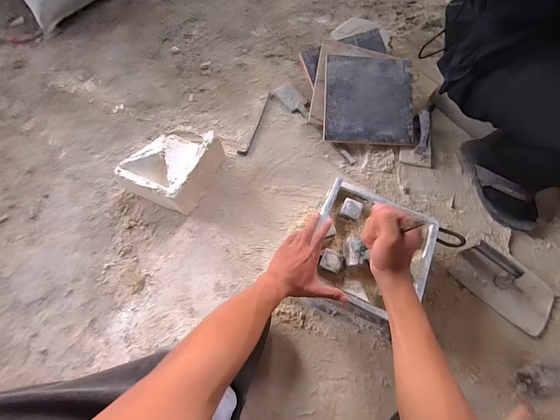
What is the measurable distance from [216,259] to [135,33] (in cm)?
83.7

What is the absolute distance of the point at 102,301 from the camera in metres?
0.60

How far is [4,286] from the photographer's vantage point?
1.996ft

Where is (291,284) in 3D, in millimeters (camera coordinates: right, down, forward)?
(20, 127, 462)

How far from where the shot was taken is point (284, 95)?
2.656 feet

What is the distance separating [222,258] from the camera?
63.6 centimetres

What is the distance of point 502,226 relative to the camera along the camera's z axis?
0.68m

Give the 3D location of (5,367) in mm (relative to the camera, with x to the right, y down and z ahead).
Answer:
(-544, 312, 539)

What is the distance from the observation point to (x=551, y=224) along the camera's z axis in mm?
685

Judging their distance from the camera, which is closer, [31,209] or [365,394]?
[365,394]

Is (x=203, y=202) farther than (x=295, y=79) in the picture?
No

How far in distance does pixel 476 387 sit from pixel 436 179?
1.599ft

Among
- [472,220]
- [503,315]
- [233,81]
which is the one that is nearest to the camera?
[503,315]

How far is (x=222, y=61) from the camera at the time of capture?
885mm

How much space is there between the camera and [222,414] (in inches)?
16.49

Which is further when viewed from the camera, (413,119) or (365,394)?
(413,119)

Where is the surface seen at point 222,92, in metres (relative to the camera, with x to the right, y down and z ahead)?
(-0.178, -0.364, 0.841)

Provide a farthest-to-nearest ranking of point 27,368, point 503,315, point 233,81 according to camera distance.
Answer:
point 233,81 > point 503,315 > point 27,368

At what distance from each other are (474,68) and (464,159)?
0.26m

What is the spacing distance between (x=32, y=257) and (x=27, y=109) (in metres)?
0.47

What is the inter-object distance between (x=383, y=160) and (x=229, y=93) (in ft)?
1.65

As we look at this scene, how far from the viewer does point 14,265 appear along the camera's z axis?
2.060 feet

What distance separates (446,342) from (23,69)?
55.84 inches
